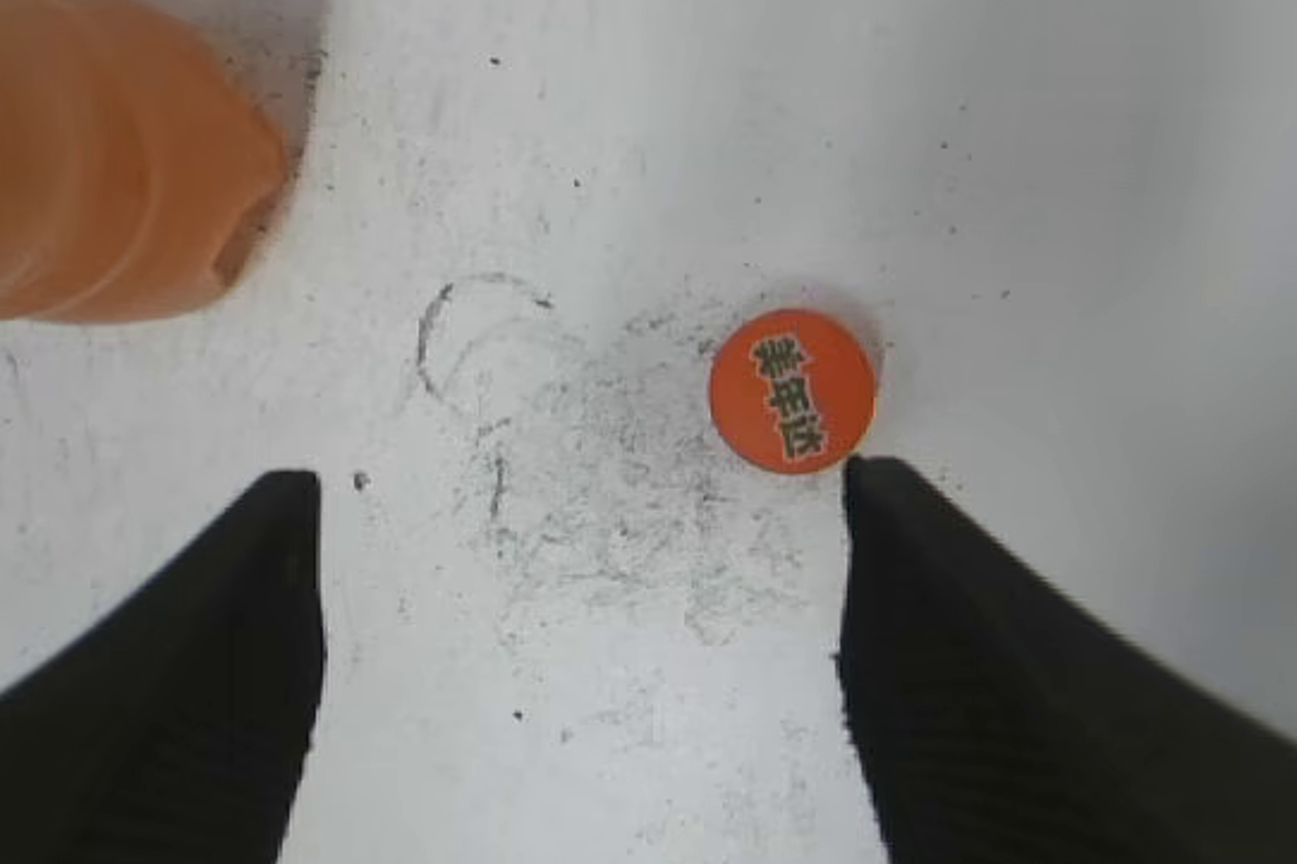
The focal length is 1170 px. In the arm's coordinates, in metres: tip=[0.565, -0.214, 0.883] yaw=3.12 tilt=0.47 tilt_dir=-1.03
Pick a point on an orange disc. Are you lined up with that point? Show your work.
Orange disc: at (793, 381)
Spot straight below the gripper: (707, 439)
Gap right in the picture ~ 0.015 m
Gap up in the picture ~ 0.011 m
Picture right, in the arm's axes = (cos(yaw), sin(yaw)) = (cos(3.12), sin(3.12)) = (-1.000, 0.022)
Picture up, in the arm's axes = (-sin(yaw), cos(yaw)) = (-0.022, -1.000)
Move = gap right * picture right + gap up * picture up = 0.015 * (-1.000, 0.022) + 0.011 * (-0.022, -1.000) = (-0.015, -0.011) m
Goal = tip + move = (0.565, -0.214) + (-0.015, -0.011) = (0.550, -0.225) m
Length of the move = sqrt((-0.015)**2 + (-0.011)**2) = 0.019 m
Lined up (within 0.02 m)? 0.019 < 0.02, so yes
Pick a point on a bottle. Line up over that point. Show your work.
Bottle: at (44, 154)
Spot straight below the gripper: (707, 439)
Gap right in the picture ~ -0.080 m
Gap up in the picture ~ 0.046 m
Picture right, in the arm's axes = (cos(yaw), sin(yaw)) = (cos(3.12), sin(3.12)) = (-1.000, 0.022)
Picture up, in the arm's axes = (-sin(yaw), cos(yaw)) = (-0.022, -1.000)
Move = gap right * picture right + gap up * picture up = -0.080 * (-1.000, 0.022) + 0.046 * (-0.022, -1.000) = (0.079, -0.048) m
Goal = tip + move = (0.565, -0.214) + (0.079, -0.048) = (0.644, -0.262) m
Length of the move = sqrt(0.079**2 + (-0.048)**2) = 0.092 m
Lined up before moving (within 0.02 m)? 0.092 >= 0.02, so no
